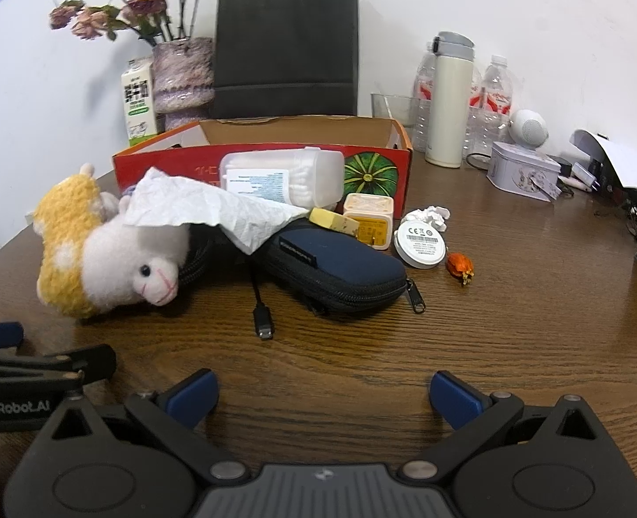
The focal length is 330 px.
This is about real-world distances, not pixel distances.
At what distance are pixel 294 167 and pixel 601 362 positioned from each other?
0.856ft

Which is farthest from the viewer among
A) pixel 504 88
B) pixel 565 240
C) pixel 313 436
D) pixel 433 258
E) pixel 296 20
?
pixel 504 88

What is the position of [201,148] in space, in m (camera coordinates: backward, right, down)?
(-0.290, -0.112, -0.108)

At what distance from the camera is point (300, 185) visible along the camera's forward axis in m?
0.237

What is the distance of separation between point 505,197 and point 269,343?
0.386 meters

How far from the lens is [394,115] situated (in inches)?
20.31

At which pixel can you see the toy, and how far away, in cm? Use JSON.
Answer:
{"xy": [100, 256], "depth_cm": 17.5}

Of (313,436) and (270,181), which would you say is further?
(270,181)

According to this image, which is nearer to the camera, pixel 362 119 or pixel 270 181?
pixel 270 181

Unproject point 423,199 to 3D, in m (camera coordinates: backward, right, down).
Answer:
(-0.367, 0.122, -0.072)

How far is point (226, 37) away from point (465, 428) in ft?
2.067

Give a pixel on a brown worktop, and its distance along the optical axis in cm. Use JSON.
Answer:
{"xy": [479, 332], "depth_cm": 18.3}

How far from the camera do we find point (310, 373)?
16.0cm

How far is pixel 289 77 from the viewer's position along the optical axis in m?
0.498

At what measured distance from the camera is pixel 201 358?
6.62 inches

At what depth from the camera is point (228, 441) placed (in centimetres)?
12.6

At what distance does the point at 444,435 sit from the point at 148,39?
731 millimetres

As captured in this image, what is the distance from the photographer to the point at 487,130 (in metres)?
0.541

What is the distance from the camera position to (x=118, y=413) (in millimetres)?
72
